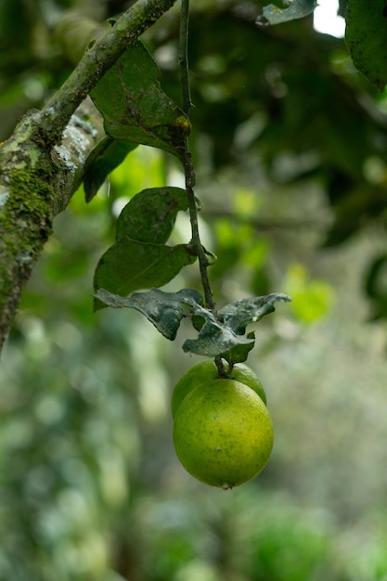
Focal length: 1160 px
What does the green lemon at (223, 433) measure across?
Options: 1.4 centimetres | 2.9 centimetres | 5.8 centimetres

5.8 centimetres

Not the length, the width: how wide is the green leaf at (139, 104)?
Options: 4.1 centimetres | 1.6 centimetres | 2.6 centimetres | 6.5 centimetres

4.1 centimetres

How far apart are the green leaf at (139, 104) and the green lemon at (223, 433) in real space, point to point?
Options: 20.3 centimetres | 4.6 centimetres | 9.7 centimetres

20.3 centimetres

